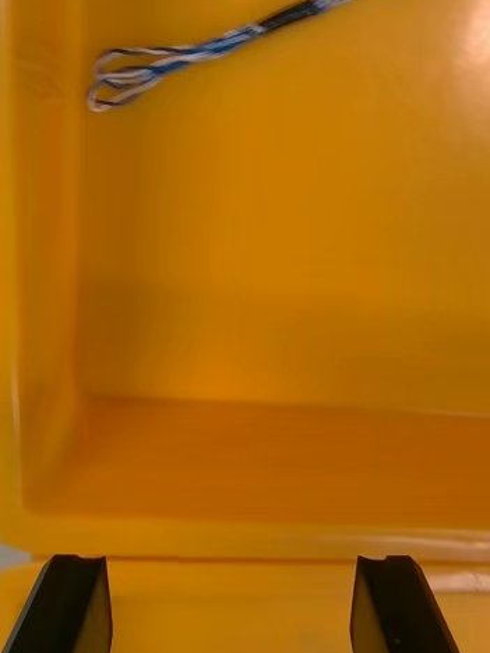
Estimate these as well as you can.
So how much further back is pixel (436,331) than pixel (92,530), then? 5.8 cm.
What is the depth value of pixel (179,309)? 21.6 cm.
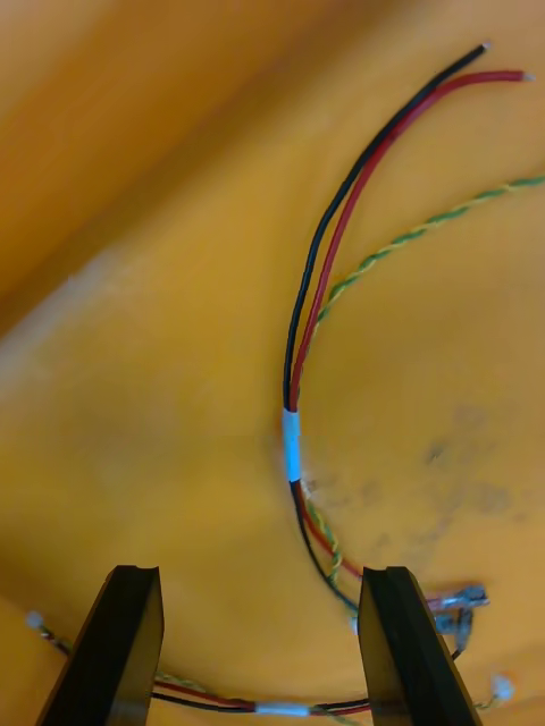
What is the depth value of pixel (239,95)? 9.4 cm.
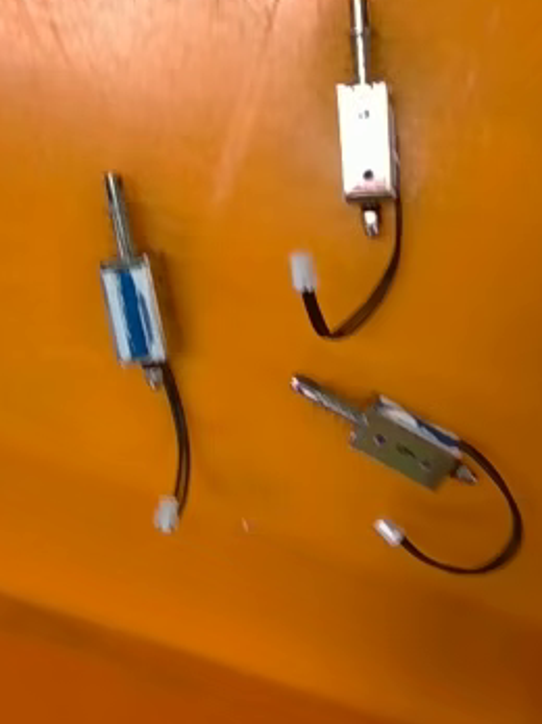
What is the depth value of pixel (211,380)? 25.4 cm.
